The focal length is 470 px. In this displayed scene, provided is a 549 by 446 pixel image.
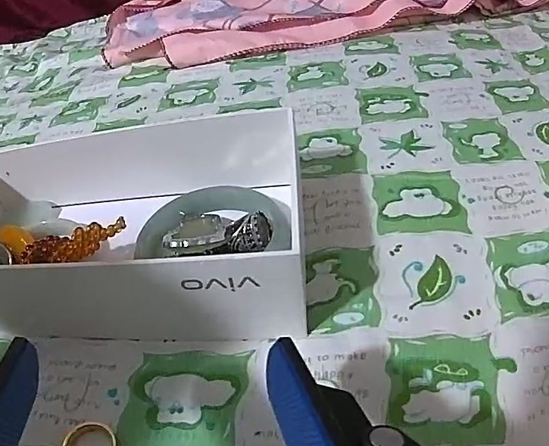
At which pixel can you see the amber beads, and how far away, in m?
[79, 240], 0.193 m

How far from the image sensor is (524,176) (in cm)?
22.2

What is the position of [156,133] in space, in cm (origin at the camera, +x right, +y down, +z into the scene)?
(-5.7, -4.4, 22.1)

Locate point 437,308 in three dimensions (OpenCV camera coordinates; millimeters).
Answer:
(65, 32, 172)

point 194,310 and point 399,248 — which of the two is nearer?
point 194,310

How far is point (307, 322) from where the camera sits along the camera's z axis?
17.7 centimetres

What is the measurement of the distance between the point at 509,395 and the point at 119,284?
145mm

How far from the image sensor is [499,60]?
321 millimetres

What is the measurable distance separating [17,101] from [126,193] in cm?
24.6

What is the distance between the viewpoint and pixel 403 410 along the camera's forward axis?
0.14 metres

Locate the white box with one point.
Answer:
(110, 282)

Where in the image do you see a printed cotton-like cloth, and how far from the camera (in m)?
(419, 266), 0.189 m

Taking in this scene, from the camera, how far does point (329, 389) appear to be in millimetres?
98

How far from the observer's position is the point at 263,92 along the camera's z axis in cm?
32.0

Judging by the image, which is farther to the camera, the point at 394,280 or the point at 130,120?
the point at 130,120

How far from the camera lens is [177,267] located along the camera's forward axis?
0.489 feet

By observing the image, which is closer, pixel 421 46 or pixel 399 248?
pixel 399 248

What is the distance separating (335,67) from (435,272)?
20.1cm

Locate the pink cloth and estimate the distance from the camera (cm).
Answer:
(306,1), 42.0 cm

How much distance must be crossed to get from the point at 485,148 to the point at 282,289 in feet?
0.53

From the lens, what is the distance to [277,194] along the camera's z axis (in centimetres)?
22.9
